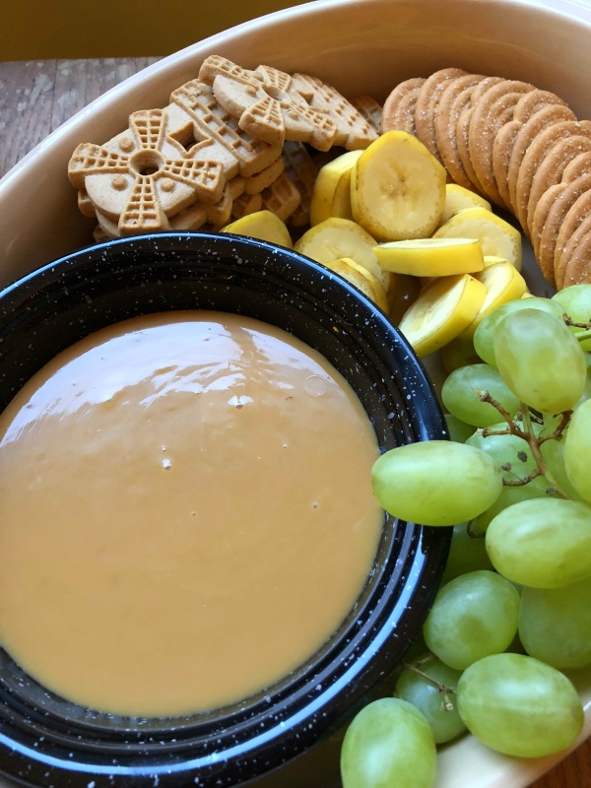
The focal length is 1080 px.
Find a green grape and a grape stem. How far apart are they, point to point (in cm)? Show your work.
Green grape: at (519, 705), depth ≈ 24.8 cm
Grape stem: at (529, 440), depth ≈ 25.9 cm
Gap in the image plane ≈ 6.0 cm
Depth gap = 25.9 − 24.8 = 1.1 cm
Distance = √(gap in the image plane² + depth gap²) = √(6.0² + 1.1²) = 6.1 cm
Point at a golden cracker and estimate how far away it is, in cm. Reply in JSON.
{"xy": [490, 128], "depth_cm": 34.3}
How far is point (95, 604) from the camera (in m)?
0.287
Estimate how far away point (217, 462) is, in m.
0.298
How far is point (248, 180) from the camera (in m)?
0.344
